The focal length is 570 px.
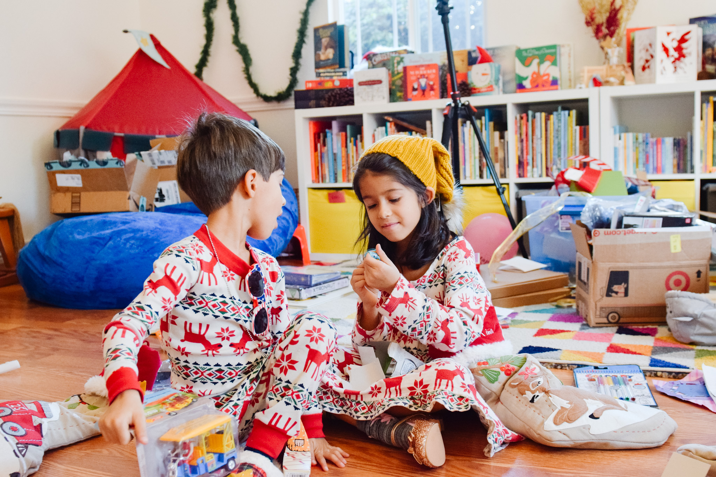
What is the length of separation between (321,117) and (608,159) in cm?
151

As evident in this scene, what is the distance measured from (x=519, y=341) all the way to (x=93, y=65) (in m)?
3.15

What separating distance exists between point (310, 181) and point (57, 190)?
1.31 m

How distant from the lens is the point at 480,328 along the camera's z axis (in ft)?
3.73

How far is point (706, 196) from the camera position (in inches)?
99.2

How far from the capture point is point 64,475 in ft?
3.29

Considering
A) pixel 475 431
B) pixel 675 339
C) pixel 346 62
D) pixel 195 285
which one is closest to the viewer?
pixel 195 285

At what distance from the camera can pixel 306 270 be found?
9.09ft

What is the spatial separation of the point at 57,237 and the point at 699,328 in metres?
2.20

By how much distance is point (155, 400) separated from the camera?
827 millimetres

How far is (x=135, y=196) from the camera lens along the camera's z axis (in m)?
2.76

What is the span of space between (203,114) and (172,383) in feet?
1.60

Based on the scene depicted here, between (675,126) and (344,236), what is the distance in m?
1.75

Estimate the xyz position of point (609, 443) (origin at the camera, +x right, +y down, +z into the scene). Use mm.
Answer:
(431, 353, 975)

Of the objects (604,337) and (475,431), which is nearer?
(475,431)

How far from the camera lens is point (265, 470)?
882 millimetres

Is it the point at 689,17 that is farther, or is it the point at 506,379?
the point at 689,17

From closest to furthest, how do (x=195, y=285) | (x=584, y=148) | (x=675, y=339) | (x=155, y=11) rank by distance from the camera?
(x=195, y=285) → (x=675, y=339) → (x=584, y=148) → (x=155, y=11)

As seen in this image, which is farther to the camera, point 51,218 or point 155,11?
point 155,11

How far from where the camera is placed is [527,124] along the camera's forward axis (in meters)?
2.72

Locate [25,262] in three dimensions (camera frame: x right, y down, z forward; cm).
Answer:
(-135, 10, 230)

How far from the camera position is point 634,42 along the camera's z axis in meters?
2.56

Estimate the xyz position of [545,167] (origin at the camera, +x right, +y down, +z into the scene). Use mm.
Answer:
(893, -340, 2711)
